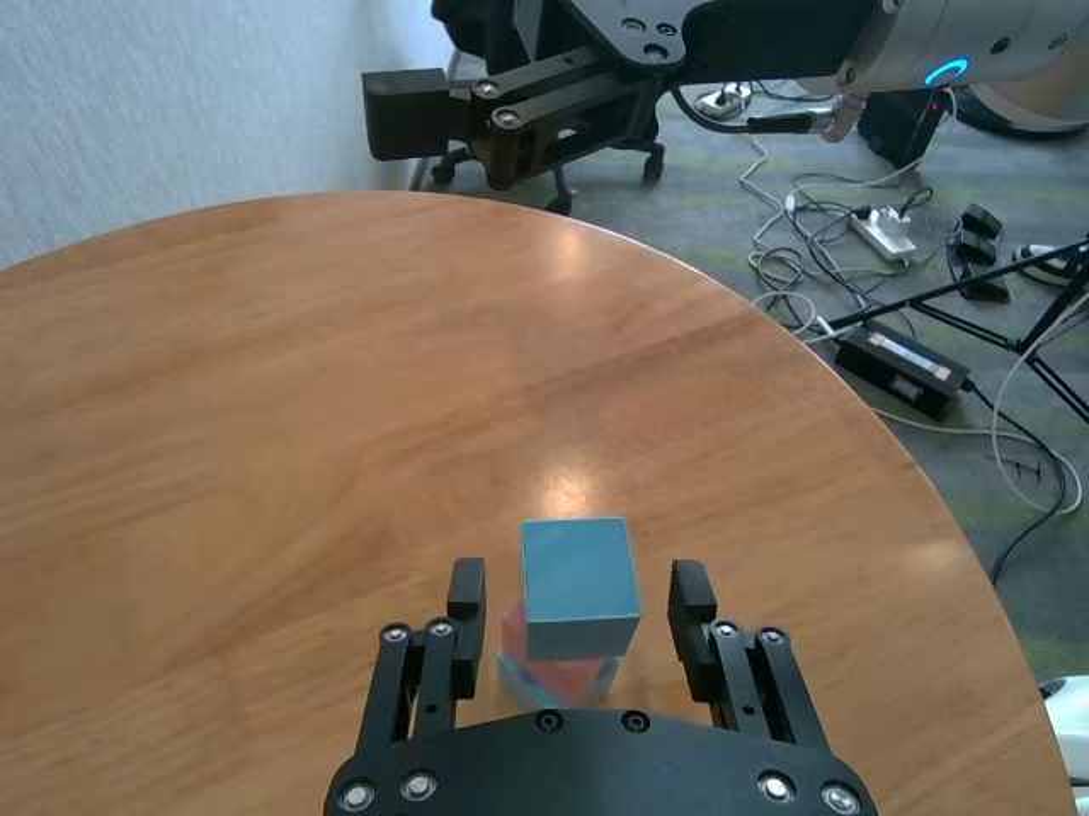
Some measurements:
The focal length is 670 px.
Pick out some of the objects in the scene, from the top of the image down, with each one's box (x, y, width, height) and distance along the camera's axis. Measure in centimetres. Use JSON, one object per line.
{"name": "white power strip", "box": [851, 206, 66, 56], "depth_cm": 163.6}
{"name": "black power adapter", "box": [835, 321, 135, 99], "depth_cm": 126.2}
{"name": "light blue block", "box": [521, 518, 120, 142], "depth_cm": 17.1}
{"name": "red block", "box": [502, 602, 107, 105], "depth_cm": 20.8}
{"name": "light blue block", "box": [497, 653, 122, 58], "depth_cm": 22.7}

